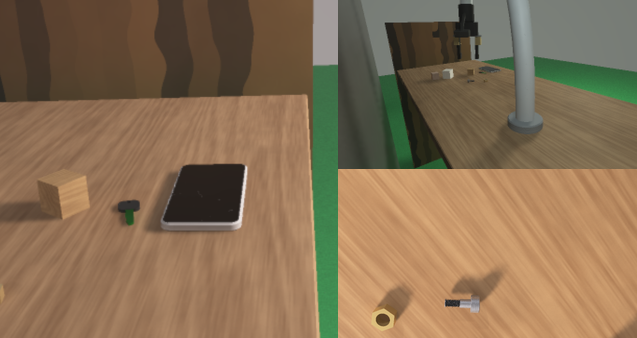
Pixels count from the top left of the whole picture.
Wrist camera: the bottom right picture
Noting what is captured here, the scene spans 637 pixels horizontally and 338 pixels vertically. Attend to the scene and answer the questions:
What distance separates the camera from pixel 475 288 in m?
0.22

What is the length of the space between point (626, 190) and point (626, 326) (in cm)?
12.6

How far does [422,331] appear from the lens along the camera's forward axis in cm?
22.9

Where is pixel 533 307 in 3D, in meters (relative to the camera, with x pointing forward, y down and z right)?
(0.235, 0.050, 0.042)

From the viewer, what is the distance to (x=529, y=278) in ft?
0.75

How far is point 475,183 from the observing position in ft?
0.67

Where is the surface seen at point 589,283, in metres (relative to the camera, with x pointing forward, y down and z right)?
(0.235, 0.027, 0.092)

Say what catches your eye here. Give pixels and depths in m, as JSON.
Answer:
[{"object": "nut", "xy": [381, 322], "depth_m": 0.217}, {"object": "bolt", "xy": [465, 303], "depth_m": 0.215}]

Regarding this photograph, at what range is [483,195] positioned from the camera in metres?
0.21

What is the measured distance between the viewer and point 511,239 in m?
0.22

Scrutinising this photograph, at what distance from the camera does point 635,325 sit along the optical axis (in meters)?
0.25

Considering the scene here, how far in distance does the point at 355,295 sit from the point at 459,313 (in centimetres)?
9.5

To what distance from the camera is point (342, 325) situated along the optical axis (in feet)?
0.72
